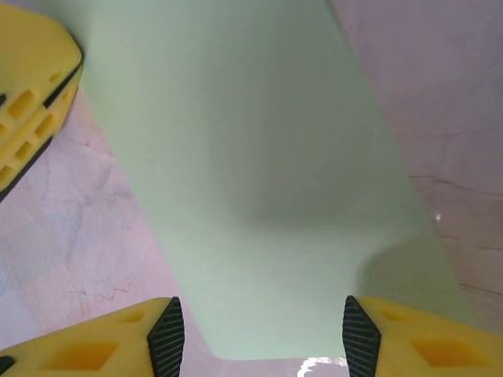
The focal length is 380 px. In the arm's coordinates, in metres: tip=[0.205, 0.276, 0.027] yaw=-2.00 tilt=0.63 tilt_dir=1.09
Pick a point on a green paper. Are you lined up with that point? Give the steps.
Green paper: pixel (236, 110)
Going straight down, the gripper lands at: (302, 273)
Error right in the picture ≈ -0.021 m
Error up in the picture ≈ 0.045 m
Picture right, in the arm's axes = (cos(yaw), sin(yaw)) = (cos(-2.00), sin(-2.00)) = (-0.416, -0.909)
Picture up, in the arm's axes = (-sin(yaw), cos(yaw)) = (0.909, -0.416)
Move = error right · picture right + error up · picture up = -0.021 · (-0.416, -0.909) + 0.045 · (0.909, -0.416) = (0.050, 0.000) m
Goal = tip + move = (0.205, 0.276) + (0.050, 0.000) = (0.255, 0.276) m
Distance to move = √(0.050² + 0.000²) = 0.050 m
Lined up (within 0.02 m)? 0.050 ≥ 0.02, so no
